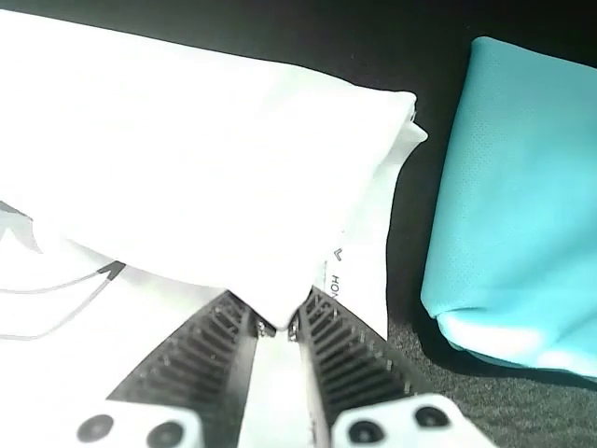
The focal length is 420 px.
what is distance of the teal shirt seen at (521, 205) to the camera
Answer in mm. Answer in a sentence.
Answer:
Its depth is about 183 mm.
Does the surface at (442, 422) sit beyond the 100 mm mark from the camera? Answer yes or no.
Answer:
no
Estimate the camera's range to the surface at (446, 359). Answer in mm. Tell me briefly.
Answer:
About 210 mm.
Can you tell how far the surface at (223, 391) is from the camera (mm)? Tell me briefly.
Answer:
Estimated at 88 mm.
